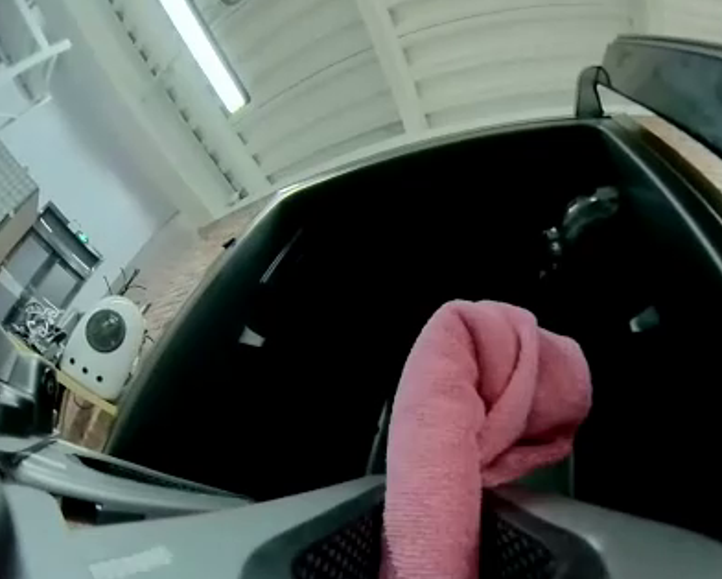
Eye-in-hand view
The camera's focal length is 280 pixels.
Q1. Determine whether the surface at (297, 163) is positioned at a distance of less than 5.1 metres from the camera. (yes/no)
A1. Yes

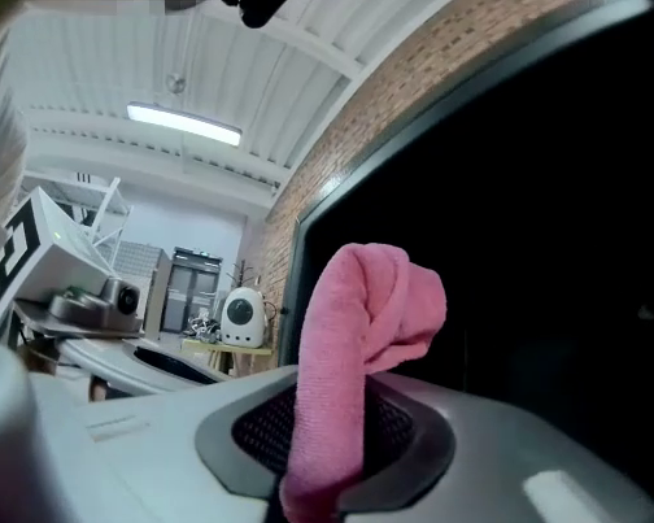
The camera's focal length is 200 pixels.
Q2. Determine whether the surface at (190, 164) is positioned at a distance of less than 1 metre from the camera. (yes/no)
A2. No

